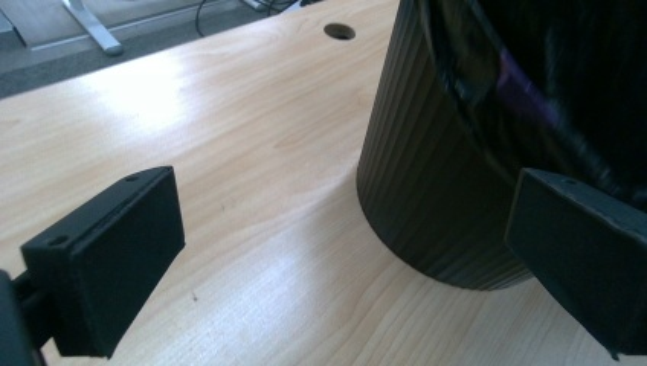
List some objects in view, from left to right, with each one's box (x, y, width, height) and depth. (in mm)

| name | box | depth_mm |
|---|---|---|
| black trash can | [357, 0, 174, 290] | 219 |
| black plastic bag | [418, 0, 229, 212] | 132 |

